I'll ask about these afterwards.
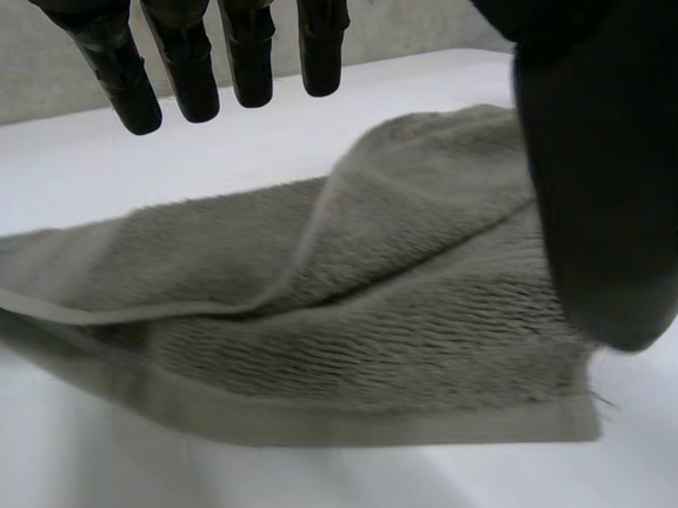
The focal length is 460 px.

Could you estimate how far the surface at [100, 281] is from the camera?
0.258 m
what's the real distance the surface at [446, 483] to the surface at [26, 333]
0.206 m
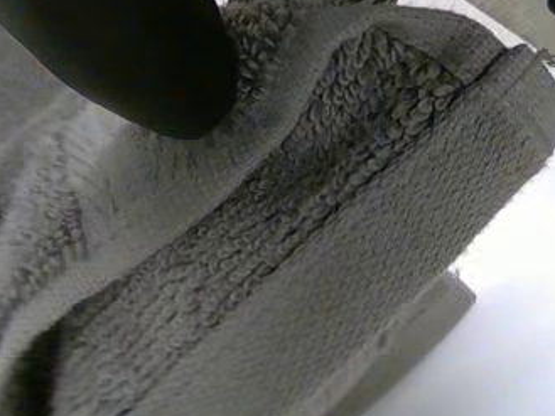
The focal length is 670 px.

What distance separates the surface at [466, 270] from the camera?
0.379 m
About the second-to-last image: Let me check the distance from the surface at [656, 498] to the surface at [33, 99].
0.736 m
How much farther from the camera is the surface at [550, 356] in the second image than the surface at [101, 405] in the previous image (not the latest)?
0.166 m
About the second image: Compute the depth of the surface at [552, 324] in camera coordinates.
0.370 m
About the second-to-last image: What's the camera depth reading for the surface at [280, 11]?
0.730 m
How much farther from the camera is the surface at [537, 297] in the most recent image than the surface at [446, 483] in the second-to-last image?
0.227 m
